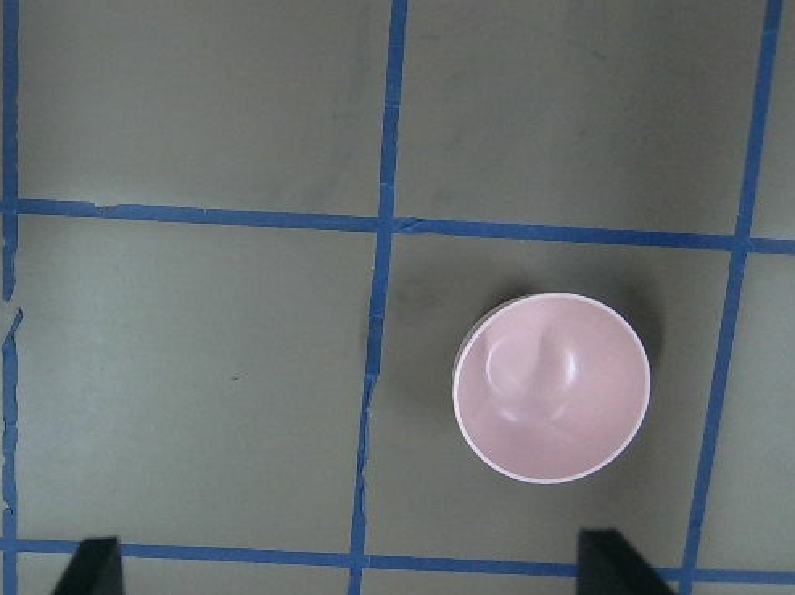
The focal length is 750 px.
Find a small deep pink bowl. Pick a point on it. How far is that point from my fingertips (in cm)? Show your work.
Where the fingertips would meet: pixel (345, 551), depth ≈ 16.0 cm
Small deep pink bowl: pixel (552, 388), depth ≈ 49.4 cm
Ahead = object depth - fingertip depth = 49.4 - 16.0 = 33.4 cm
Right of the fingertips ≈ 16.3 cm
Down from the fingertips ≈ 1.3 cm
Distance = √(ahead² + right² + down²) = √(33.4² + 16.3² + 1.3²) = 37.2 cm
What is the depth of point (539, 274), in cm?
49.0
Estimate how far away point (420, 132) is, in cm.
47.4
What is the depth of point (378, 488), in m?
0.51
